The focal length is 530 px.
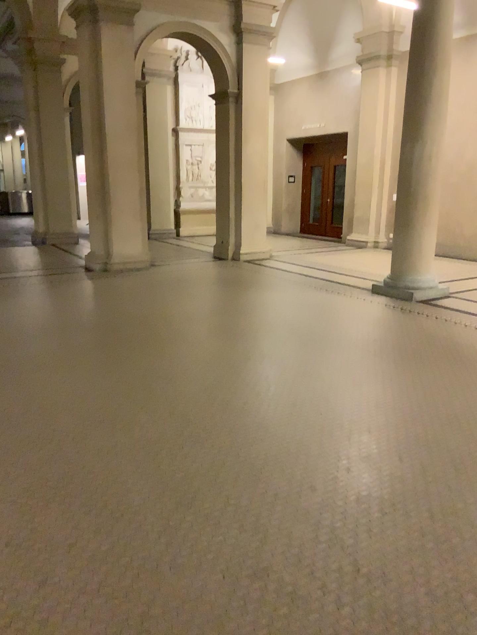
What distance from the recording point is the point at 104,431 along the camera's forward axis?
10.6ft

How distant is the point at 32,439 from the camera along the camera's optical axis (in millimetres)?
3135

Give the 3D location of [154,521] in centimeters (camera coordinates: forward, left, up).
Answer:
(239, 38, -95)

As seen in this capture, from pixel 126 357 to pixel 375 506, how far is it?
2632 mm

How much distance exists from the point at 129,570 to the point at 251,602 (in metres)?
0.50

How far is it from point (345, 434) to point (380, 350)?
173 cm

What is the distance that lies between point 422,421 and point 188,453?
1.51 metres

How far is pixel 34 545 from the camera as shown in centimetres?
222

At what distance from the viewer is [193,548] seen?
222 cm

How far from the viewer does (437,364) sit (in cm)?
442

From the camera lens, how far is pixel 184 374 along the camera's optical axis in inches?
164

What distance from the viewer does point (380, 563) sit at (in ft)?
7.00

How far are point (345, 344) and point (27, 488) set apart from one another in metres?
3.11

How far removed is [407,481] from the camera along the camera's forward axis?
2.71 meters

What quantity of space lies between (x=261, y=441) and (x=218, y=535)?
881 millimetres

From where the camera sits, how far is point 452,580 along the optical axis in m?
2.05

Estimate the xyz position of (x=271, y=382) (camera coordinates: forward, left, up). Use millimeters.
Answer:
(4020, -253, -544)

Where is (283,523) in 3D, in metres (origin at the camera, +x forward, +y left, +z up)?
(2.38, -0.21, -0.96)
